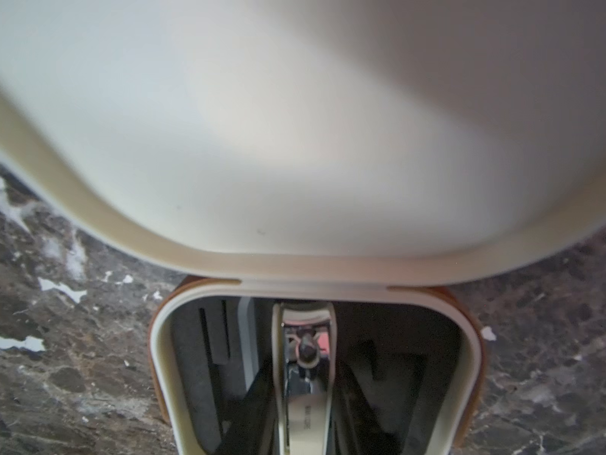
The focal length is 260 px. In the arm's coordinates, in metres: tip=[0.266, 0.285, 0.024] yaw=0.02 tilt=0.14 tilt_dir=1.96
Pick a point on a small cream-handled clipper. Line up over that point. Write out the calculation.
Small cream-handled clipper: at (303, 324)
Where the gripper would land: (303, 379)
Error right in the picture ≈ 0.001 m
Error up in the picture ≈ 0.029 m
Picture right, in the arm's axes = (cos(yaw), sin(yaw)) = (cos(0.02), sin(0.02)) = (1.000, 0.020)
Picture up, in the arm's axes = (-sin(yaw), cos(yaw)) = (-0.020, 1.000)
Move = error right × picture right + error up × picture up = 0.001 × (1.000, 0.020) + 0.029 × (-0.020, 1.000) = (0.000, 0.029) m
New position = tip + move = (0.266, 0.285) + (0.000, 0.029) = (0.266, 0.314) m
Distance to move = √(0.000² + 0.029²) = 0.029 m
Lined up before moving (within 0.02 m)? 0.029 ≥ 0.02, so no
